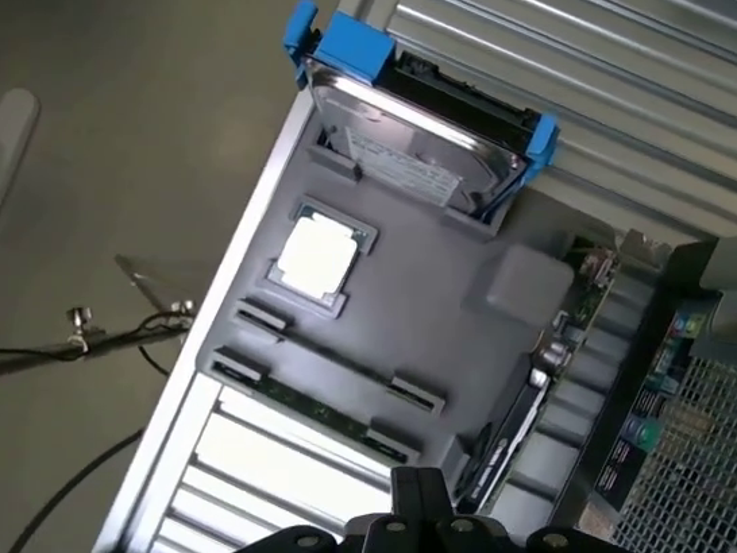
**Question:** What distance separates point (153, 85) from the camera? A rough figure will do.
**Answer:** Approx. 1.24 metres

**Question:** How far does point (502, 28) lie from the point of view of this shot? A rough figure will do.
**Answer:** Approx. 0.36 metres

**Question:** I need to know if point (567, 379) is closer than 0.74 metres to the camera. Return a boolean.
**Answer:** True

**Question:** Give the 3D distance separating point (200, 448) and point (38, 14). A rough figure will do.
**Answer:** Approx. 1.35 metres

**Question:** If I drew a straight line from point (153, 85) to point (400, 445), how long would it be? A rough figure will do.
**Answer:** Approx. 1.19 metres

